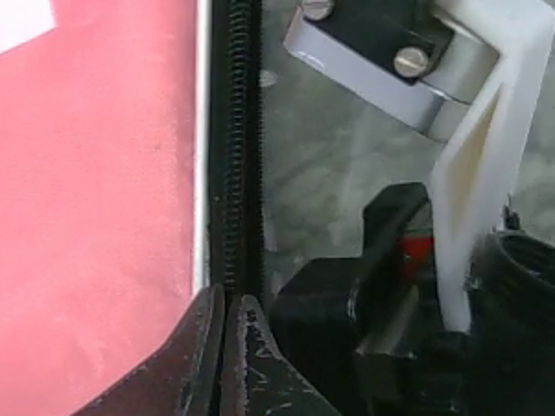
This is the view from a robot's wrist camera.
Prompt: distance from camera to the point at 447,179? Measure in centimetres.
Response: About 13.8 cm.

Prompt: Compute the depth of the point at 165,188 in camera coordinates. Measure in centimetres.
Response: About 16.4 cm.

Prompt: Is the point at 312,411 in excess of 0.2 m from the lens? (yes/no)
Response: No.

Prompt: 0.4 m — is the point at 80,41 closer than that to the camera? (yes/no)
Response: Yes.

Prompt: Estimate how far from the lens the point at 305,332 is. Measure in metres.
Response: About 0.134 m.

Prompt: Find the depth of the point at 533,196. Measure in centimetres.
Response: About 25.2 cm.

